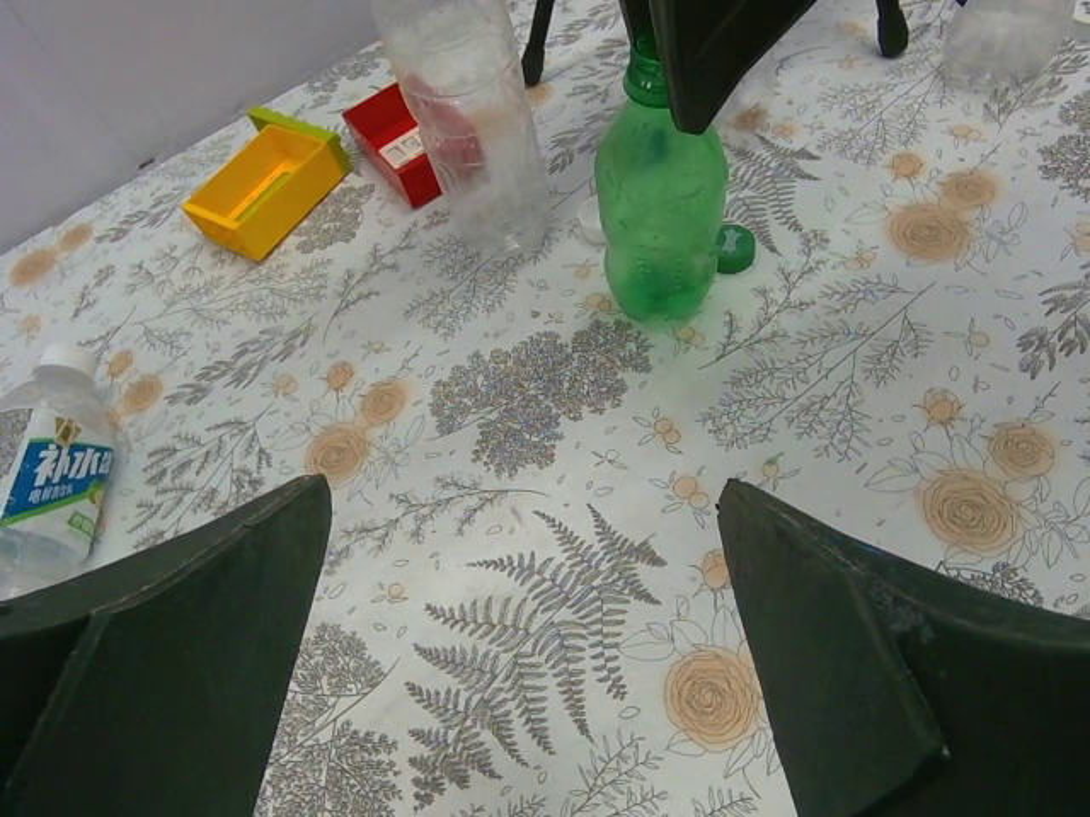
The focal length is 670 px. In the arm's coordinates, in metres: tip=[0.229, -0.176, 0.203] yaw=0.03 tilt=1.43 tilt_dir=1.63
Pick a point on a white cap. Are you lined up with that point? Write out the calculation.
White cap: at (65, 356)
Going straight down, the gripper lands at: (598, 663)
Error right in the image ≈ -0.317 m
Error up in the image ≈ 0.179 m
Image right, in the arm's axes = (cos(yaw), sin(yaw)) = (cos(0.03), sin(0.03)) = (1.000, 0.030)
Image up, in the arm's axes = (-sin(yaw), cos(yaw)) = (-0.030, 1.000)
Move = error right · image right + error up · image up = -0.317 · (1.000, 0.030) + 0.179 · (-0.030, 1.000) = (-0.322, 0.169) m
New position = tip + move = (0.229, -0.176) + (-0.322, 0.169) = (-0.093, -0.007) m
Length of the move = √((-0.322)² + 0.169²) = 0.364 m
Lined up (within 0.02 m)? 0.364 ≥ 0.02, so no
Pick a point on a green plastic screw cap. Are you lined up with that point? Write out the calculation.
Green plastic screw cap: at (736, 242)
Going straight down, the gripper lands at: (598, 663)
Error right in the image ≈ 0.093 m
Error up in the image ≈ 0.229 m
Image right, in the arm's axes = (cos(yaw), sin(yaw)) = (cos(0.03), sin(0.03)) = (1.000, 0.030)
Image up, in the arm's axes = (-sin(yaw), cos(yaw)) = (-0.030, 1.000)
Move = error right · image right + error up · image up = 0.093 · (1.000, 0.030) + 0.229 · (-0.030, 1.000) = (0.086, 0.232) m
New position = tip + move = (0.229, -0.176) + (0.086, 0.232) = (0.315, 0.056) m
Length of the move = √(0.086² + 0.232²) = 0.247 m
Lined up (within 0.02 m)? 0.247 ≥ 0.02, so no
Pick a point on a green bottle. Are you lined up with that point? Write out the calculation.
Green bottle: at (659, 177)
Going straight down, the gripper lands at: (598, 663)
Error right in the image ≈ 0.046 m
Error up in the image ≈ 0.183 m
Image right, in the arm's axes = (cos(yaw), sin(yaw)) = (cos(0.03), sin(0.03)) = (1.000, 0.030)
Image up, in the arm's axes = (-sin(yaw), cos(yaw)) = (-0.030, 1.000)
Move = error right · image right + error up · image up = 0.046 · (1.000, 0.030) + 0.183 · (-0.030, 1.000) = (0.041, 0.184) m
New position = tip + move = (0.229, -0.176) + (0.041, 0.184) = (0.270, 0.008) m
Length of the move = √(0.041² + 0.184²) = 0.189 m
Lined up (within 0.02 m)? 0.189 ≥ 0.02, so no
